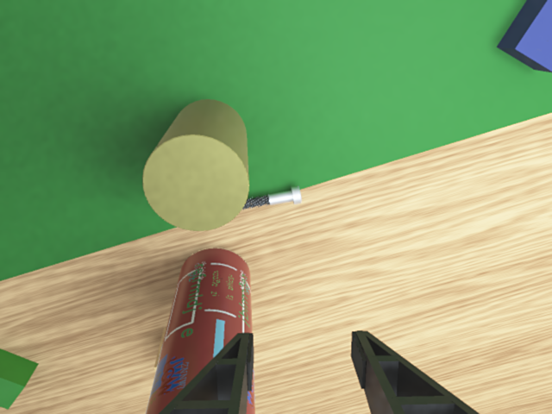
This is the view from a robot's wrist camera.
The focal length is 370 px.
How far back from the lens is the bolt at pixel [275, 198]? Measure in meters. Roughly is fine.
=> 0.25 m
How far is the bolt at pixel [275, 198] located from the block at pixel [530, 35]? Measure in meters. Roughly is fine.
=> 0.18 m
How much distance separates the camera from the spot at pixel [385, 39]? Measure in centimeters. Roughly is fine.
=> 22 cm
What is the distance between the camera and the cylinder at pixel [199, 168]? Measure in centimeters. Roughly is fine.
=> 16 cm
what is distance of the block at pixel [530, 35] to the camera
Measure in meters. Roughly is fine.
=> 0.21 m
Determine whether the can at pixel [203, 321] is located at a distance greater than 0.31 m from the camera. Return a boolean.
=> False
